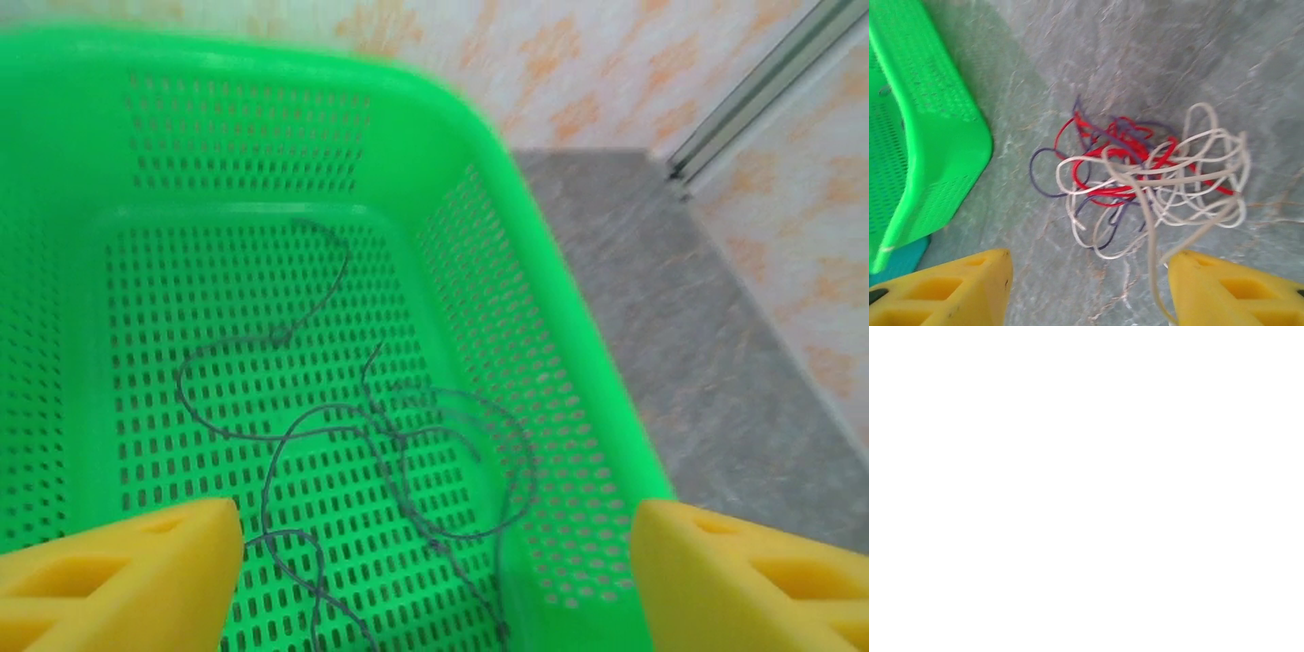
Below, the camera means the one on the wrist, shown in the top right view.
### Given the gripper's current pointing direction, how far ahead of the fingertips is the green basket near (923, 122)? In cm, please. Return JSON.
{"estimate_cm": 13.9}

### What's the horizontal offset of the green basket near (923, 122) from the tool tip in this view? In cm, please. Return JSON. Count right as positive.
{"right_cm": -13.6}

